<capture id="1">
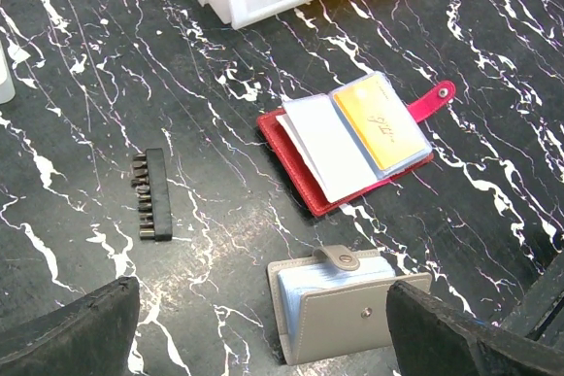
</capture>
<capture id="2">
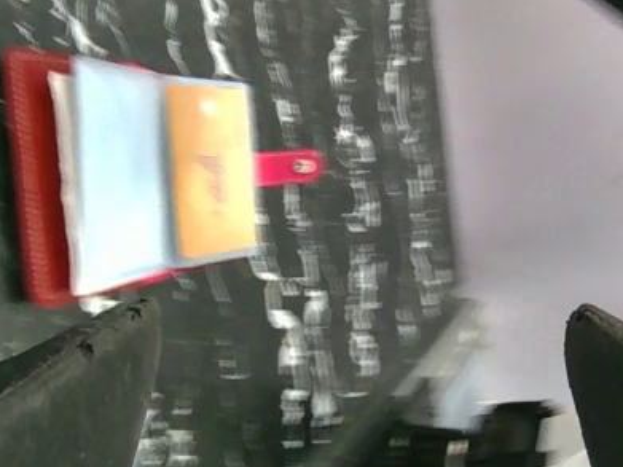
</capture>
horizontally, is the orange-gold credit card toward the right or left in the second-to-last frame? right
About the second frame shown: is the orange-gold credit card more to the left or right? left
